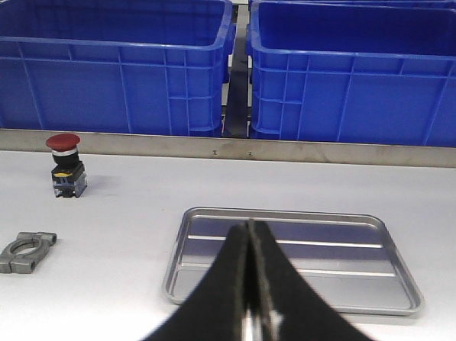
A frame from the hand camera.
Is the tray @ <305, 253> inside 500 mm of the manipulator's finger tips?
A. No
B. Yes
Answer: B.
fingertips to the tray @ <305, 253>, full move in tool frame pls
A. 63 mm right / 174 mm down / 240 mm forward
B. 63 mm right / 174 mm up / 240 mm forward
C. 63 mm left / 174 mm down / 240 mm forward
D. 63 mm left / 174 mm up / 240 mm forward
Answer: A.
